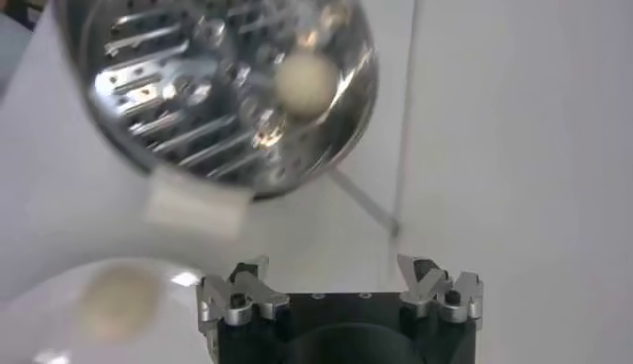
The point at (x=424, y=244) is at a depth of 23.8 inches.
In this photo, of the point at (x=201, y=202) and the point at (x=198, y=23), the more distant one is the point at (x=198, y=23).
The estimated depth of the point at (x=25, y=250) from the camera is 14.8 inches.
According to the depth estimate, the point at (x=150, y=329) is 15.9 inches from the camera.
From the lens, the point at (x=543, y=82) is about 32.9 inches away.
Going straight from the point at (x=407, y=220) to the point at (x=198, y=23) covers 17.9 inches.
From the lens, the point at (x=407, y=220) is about 23.8 inches away.
